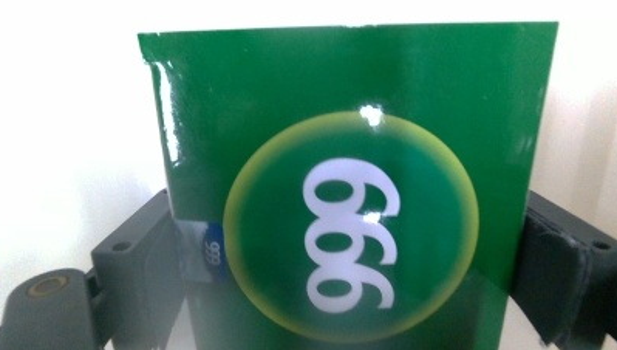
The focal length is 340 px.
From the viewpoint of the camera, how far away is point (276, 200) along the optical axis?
0.07m

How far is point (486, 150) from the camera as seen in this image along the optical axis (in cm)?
6.7

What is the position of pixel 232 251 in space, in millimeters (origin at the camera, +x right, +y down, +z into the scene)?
(-17, 17, 74)

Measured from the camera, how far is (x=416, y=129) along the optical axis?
6.5 centimetres

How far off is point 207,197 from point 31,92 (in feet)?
0.41

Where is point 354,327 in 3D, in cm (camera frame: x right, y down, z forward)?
(1.1, 3.5, 7.7)

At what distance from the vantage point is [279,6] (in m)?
0.12

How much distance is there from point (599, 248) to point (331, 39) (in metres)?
0.07

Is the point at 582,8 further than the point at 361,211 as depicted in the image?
Yes

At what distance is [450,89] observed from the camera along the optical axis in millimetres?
63

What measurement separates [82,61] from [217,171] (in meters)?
0.11

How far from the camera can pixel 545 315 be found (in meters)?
0.07

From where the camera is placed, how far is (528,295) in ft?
0.25

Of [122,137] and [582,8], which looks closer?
[582,8]

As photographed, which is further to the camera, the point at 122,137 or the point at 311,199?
the point at 122,137

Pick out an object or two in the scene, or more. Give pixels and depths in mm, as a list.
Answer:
- green box [347,200]: 69 mm

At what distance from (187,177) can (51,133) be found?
11.7 centimetres

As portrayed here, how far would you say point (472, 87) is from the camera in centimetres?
6.3
